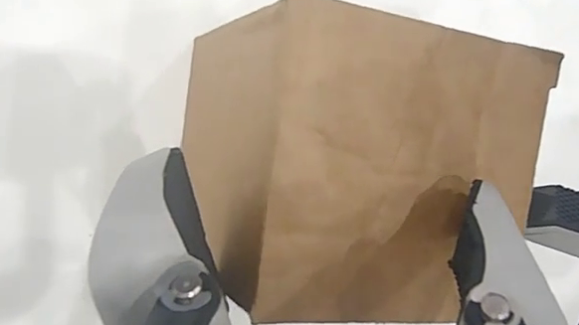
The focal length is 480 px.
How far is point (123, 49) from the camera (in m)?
0.162
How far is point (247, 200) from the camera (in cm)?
12.1
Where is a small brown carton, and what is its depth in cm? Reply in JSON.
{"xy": [372, 137], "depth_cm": 12.0}
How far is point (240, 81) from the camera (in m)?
0.130
